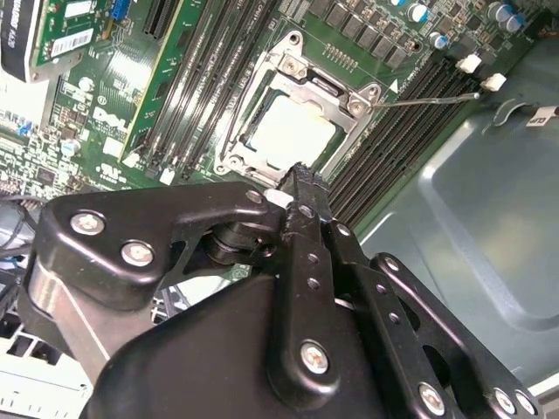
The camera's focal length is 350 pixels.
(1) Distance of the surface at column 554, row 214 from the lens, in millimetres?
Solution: 153 mm
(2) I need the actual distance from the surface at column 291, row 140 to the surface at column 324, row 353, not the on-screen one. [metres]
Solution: 0.168 m
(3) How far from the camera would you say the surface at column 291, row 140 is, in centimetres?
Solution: 21.8 cm
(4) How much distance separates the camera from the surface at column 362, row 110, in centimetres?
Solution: 21.0 cm
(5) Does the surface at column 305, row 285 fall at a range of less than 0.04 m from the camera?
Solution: nope
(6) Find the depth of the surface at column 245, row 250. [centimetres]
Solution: 11.1 cm
